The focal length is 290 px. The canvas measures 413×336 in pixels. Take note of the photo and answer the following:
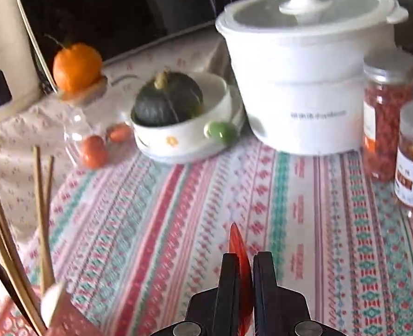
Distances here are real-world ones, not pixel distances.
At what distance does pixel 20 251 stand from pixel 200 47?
0.60 m

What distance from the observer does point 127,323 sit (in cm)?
32.7

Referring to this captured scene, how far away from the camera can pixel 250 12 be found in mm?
426

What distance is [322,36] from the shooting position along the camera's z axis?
316 millimetres

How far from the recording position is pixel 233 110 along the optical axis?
487 millimetres

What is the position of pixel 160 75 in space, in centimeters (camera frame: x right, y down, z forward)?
(-6.9, -13.2, 47.7)

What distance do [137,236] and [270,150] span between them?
0.719 ft

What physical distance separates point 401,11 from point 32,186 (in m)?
0.79

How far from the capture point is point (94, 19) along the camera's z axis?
1.856 ft

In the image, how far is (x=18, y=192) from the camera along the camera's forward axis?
2.376 feet

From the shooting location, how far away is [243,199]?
1.379 ft

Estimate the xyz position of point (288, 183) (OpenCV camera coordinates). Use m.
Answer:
(0.102, 0.020, 0.418)

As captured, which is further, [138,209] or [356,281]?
[138,209]

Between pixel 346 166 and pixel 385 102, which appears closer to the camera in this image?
pixel 385 102

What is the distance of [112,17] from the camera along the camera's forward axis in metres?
0.58

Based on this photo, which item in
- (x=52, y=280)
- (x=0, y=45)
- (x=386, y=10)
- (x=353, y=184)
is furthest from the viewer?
(x=0, y=45)

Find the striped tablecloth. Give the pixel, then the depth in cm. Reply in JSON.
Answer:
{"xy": [338, 228], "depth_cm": 34.4}

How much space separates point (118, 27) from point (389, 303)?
0.61 metres
